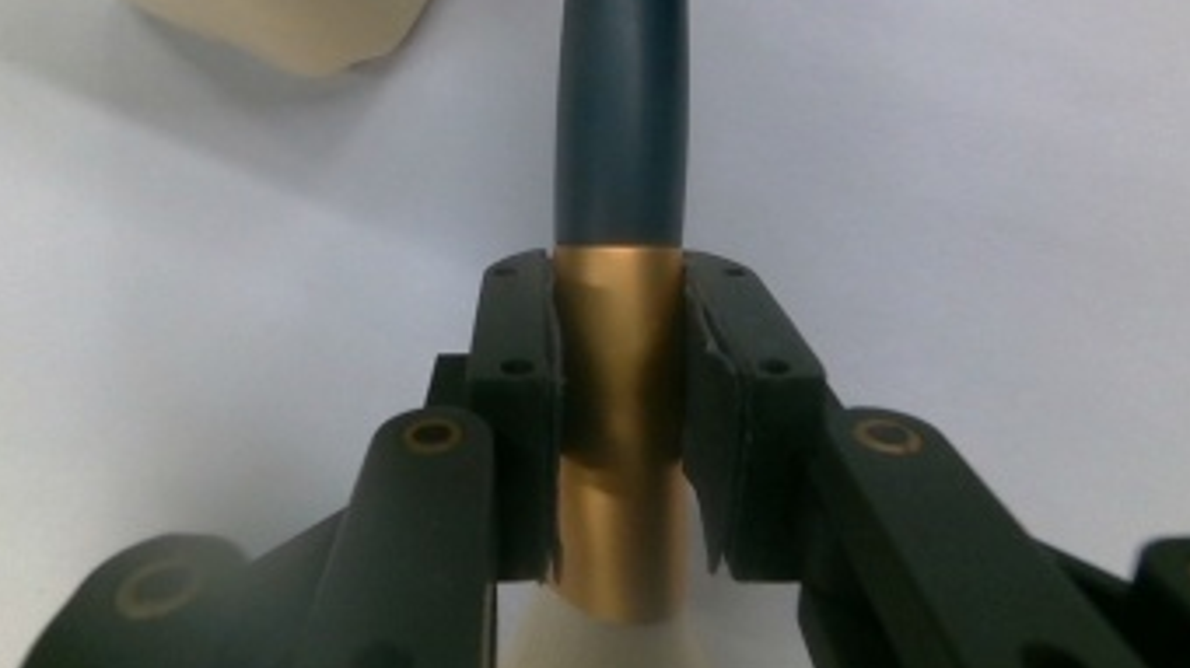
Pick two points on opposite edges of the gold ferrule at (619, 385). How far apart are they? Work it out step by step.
Physical span: about 4.2 cm
Opposite edges: (618, 249), (622, 620)
Span in pixels = sqrt((622 - 618)^2 + (620 - 249)^2) = 371 px
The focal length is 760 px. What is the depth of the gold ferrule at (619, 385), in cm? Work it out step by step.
Distance = focal length * physical span / span in pixels = 760 * 4.2 / 371 = 8.6 cm
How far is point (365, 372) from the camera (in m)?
0.151
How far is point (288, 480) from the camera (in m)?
0.150
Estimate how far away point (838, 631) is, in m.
0.060
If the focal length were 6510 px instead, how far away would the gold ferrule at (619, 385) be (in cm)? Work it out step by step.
Distance = focal length * physical span / span in pixels = 6510 * 4.2 / 371 = 73.7 cm
